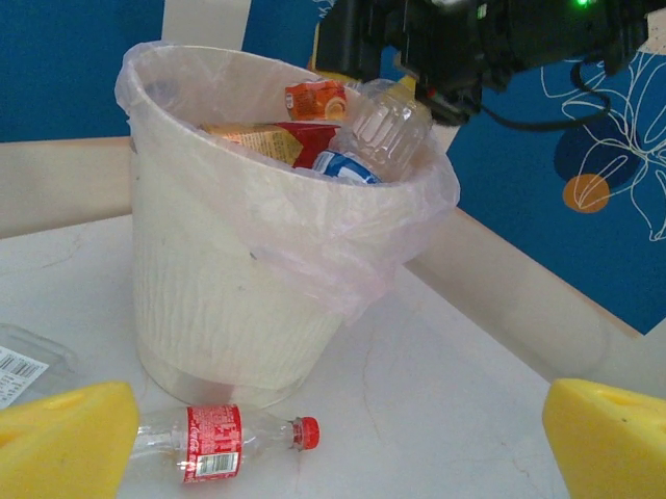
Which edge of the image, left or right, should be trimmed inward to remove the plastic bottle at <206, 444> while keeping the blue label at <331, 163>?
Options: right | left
left
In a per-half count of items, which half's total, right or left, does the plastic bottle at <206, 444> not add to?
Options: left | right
right
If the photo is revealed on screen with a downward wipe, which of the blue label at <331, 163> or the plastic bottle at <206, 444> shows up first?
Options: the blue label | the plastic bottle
the blue label
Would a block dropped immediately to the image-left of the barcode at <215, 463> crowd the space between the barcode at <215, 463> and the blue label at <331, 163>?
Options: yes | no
no
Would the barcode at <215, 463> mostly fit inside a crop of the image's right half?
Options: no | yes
no
